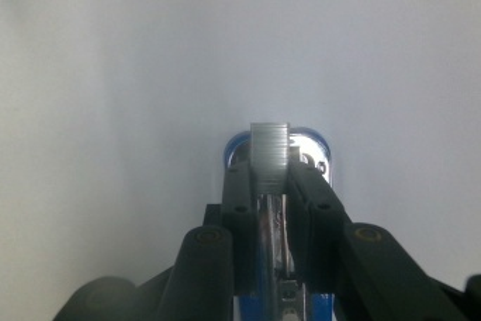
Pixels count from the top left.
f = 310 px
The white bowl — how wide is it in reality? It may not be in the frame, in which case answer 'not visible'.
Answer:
not visible
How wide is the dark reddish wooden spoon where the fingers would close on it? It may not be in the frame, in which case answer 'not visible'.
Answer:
not visible
